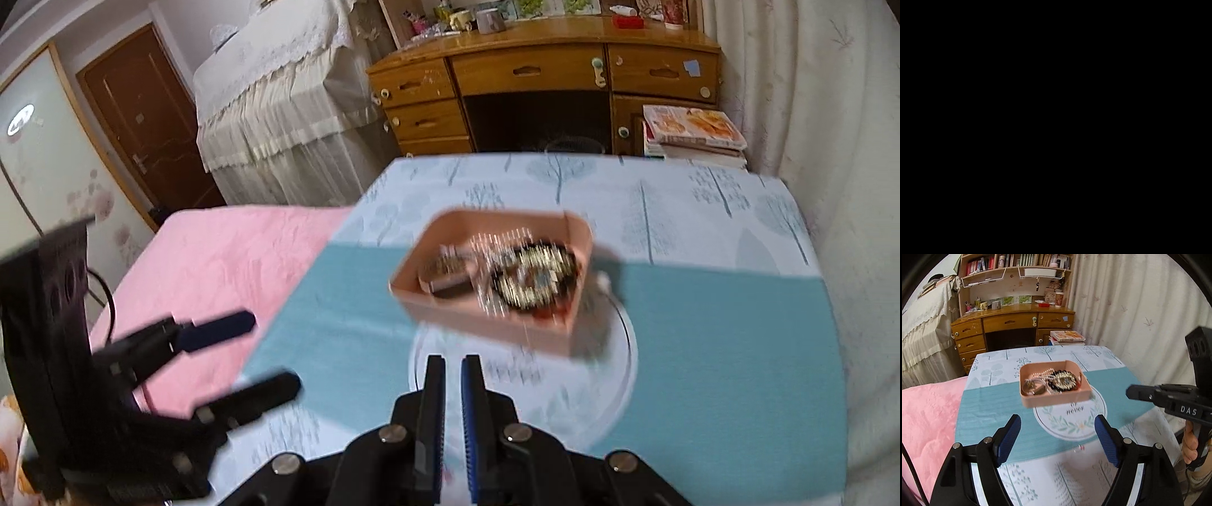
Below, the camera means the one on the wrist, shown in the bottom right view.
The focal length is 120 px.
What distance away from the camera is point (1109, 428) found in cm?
8.7

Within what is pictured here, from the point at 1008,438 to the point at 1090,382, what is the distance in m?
0.34

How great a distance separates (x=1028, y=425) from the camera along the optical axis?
26.0 centimetres

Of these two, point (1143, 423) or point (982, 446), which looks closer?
point (982, 446)

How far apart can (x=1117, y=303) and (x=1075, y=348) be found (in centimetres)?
41.6

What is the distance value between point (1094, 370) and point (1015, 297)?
1.36 metres

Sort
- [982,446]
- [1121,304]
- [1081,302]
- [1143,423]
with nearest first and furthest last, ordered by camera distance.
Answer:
[982,446], [1143,423], [1121,304], [1081,302]

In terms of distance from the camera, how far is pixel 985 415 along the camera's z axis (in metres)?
0.26

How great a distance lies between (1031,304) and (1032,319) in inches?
16.03

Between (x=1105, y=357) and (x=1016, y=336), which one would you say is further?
(x=1016, y=336)

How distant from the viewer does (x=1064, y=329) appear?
105.9 cm

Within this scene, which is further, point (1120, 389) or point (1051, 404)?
point (1120, 389)

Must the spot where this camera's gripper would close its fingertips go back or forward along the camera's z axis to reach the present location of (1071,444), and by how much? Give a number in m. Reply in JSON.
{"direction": "forward", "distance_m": 0.106}

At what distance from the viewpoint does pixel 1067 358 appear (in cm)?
47.0

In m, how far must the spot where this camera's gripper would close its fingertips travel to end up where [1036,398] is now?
0.15

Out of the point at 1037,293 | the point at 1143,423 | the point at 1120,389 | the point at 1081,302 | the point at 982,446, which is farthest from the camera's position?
the point at 1037,293

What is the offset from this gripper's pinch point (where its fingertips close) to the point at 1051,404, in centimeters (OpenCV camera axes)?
(-1.2, 1.5, 17.1)

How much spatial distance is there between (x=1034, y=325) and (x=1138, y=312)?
83.5 centimetres

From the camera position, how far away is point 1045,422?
270 mm

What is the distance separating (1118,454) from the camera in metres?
0.06

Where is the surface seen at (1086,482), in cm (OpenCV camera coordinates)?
(6.1, 19.7, 17.7)

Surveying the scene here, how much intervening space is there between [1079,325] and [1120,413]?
94.0 cm

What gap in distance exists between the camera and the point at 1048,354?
0.47 m

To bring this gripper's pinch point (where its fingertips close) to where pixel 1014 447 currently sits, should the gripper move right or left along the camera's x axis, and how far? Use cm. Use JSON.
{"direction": "left", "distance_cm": 8.8}

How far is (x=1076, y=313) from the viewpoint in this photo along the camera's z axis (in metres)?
0.99

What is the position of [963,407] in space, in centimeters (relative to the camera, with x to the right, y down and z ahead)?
(-26.3, 6.3, 25.9)

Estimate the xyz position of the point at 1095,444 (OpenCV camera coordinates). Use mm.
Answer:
(90, 135, 240)
